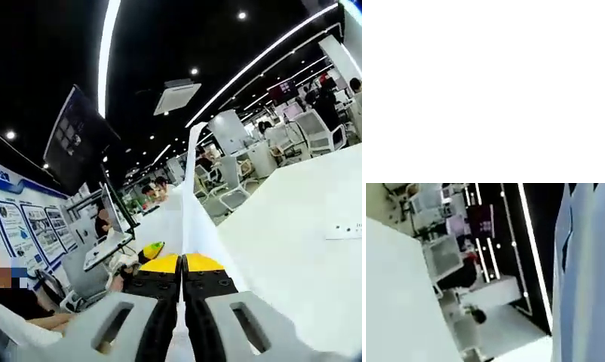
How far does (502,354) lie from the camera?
15.333 feet

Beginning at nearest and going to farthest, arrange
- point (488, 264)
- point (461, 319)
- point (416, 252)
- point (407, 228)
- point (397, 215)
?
point (416, 252) < point (461, 319) < point (397, 215) < point (407, 228) < point (488, 264)

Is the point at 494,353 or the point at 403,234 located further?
the point at 494,353

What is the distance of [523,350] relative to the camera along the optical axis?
4573 mm

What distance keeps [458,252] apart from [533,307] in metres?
4.341

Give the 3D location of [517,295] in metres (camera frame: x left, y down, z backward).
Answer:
(-1.037, 0.734, -6.236)

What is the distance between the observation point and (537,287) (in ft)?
17.328

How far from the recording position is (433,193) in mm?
3222

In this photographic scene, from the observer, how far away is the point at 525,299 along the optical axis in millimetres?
6260

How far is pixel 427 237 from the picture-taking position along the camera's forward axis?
385.7cm

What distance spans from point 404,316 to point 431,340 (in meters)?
0.170

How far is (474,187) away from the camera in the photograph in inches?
253.56

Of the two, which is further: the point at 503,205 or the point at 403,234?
the point at 503,205

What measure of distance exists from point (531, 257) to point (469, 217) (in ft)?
8.594

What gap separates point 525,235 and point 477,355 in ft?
10.453

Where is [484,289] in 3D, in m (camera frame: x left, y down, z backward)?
(0.042, 0.519, -6.030)

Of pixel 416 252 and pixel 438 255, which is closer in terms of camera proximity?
pixel 416 252

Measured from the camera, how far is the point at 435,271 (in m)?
2.091

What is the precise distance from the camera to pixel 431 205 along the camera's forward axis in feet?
11.035

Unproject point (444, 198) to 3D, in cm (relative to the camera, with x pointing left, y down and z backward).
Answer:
(100.1, -161.6, -407.8)

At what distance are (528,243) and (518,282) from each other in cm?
158.7

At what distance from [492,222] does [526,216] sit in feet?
4.898

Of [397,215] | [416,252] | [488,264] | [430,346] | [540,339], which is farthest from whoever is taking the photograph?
[488,264]
